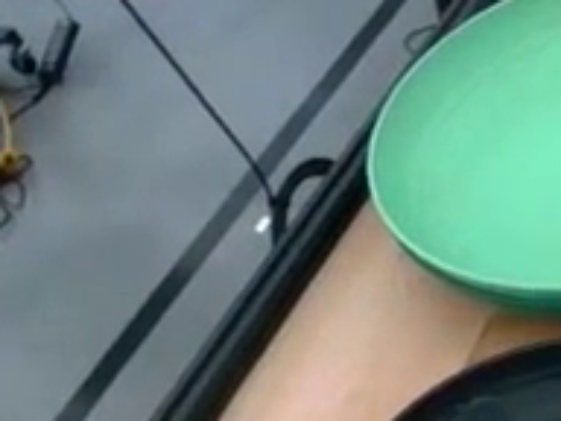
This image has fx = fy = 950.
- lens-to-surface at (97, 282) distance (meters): 2.27
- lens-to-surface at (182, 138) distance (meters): 2.57
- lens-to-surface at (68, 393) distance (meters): 2.03
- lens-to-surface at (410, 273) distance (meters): 0.50
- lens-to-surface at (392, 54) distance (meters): 2.45
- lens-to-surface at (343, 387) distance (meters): 0.46
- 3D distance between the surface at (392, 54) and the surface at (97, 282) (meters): 0.91
